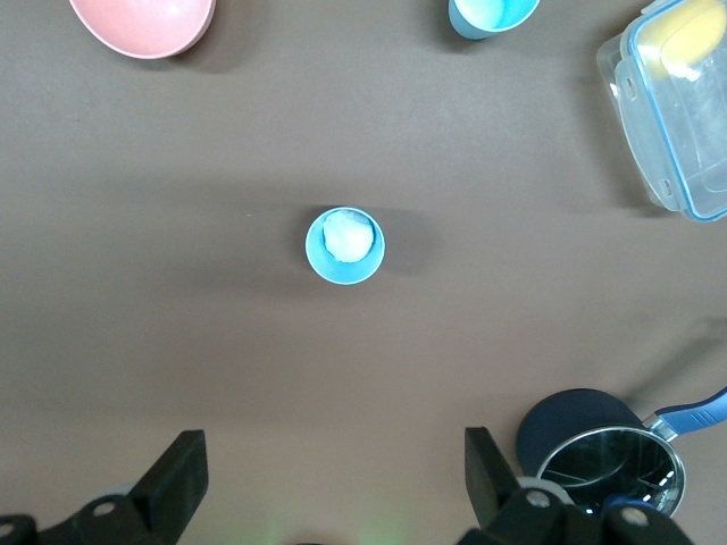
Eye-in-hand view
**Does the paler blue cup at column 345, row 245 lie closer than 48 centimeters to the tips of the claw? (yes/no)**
yes

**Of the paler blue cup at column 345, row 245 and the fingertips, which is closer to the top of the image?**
the paler blue cup at column 345, row 245

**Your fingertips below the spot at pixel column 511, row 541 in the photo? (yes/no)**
no

